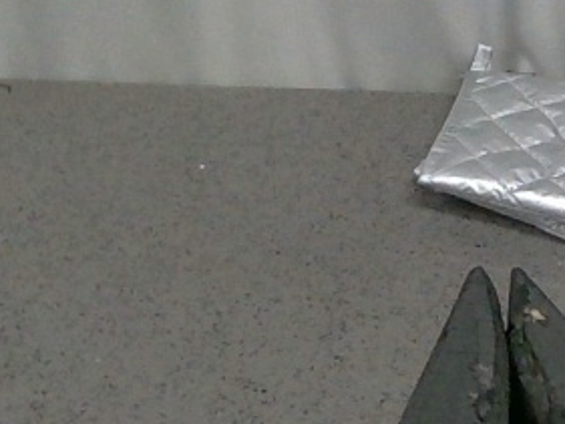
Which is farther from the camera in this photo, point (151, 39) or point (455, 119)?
point (151, 39)

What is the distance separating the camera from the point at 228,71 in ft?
2.167

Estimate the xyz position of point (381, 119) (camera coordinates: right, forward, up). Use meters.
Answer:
(0.076, 0.612, 0.071)

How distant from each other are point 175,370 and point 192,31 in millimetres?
306

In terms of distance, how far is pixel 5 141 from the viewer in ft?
2.042

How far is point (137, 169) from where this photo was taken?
0.580m

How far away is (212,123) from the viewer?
0.620m

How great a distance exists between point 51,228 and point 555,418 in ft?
1.635

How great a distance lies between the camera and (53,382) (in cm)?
44.1

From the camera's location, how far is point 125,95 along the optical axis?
663mm

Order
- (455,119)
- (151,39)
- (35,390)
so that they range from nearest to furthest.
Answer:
(35,390) → (455,119) → (151,39)

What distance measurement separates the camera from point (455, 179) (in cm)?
49.3

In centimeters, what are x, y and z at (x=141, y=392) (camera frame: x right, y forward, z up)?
(-6.9, 42.9, -9.0)

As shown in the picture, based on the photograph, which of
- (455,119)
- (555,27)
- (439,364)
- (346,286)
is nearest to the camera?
(439,364)

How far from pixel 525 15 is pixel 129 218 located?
32.4 cm

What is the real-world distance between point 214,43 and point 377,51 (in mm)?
130

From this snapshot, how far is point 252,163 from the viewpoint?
577mm

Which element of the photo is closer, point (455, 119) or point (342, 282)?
point (342, 282)

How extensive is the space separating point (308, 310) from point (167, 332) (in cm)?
7.7

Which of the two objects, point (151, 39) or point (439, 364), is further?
point (151, 39)

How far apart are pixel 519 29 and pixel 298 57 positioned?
0.176 metres

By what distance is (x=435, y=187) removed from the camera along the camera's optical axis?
1.637 ft

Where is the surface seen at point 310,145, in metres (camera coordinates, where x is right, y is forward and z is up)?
(0.021, 0.590, 0.049)
